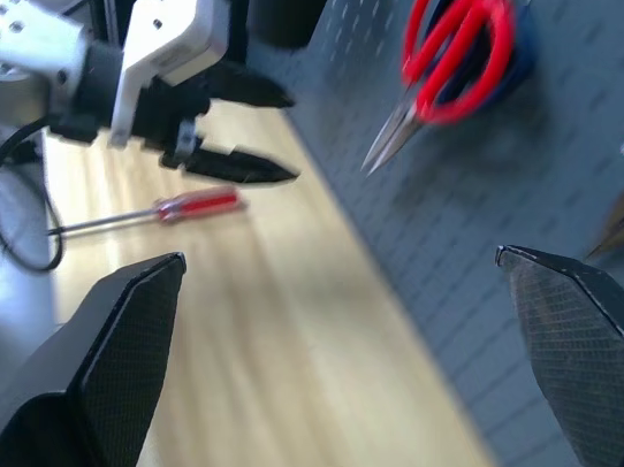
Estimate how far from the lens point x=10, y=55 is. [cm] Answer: Approx. 21.7cm.
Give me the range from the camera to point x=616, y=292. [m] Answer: Approx. 0.075m.
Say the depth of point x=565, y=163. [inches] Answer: Approx. 9.7in.
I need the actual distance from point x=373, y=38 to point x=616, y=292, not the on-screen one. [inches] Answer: Approx. 14.2in.
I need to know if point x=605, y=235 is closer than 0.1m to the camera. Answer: Nope.
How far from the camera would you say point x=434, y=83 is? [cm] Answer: Approx. 26.8cm.
